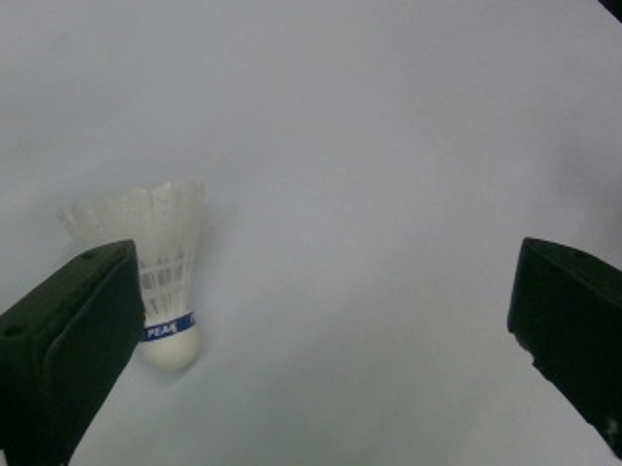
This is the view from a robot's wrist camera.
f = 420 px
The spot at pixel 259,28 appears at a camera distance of 27.9 cm.
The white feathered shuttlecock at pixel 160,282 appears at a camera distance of 17.1 cm.
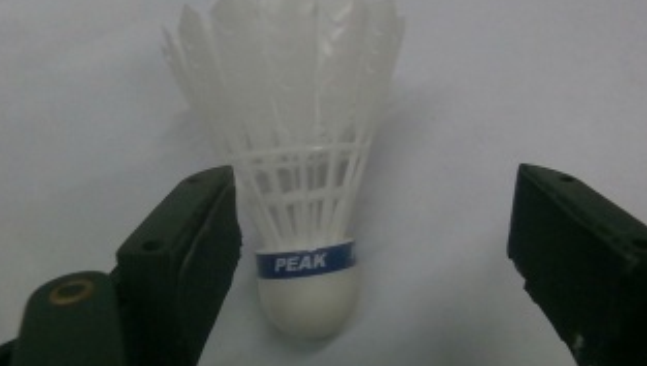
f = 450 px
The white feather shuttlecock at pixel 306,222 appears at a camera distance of 10.8 cm.
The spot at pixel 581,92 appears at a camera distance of 16.1 cm.
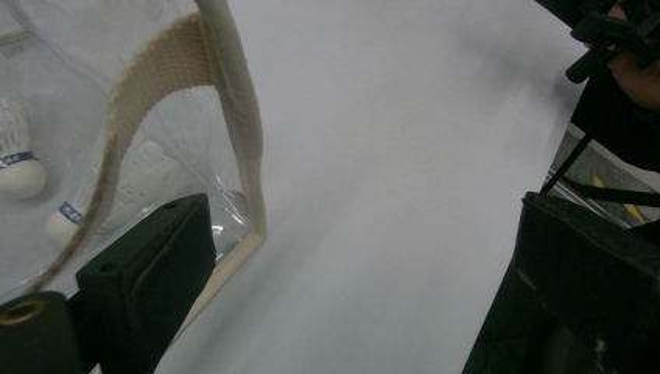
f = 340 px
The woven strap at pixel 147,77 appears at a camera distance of 7.3 cm.
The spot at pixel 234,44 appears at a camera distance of 7.6 cm.
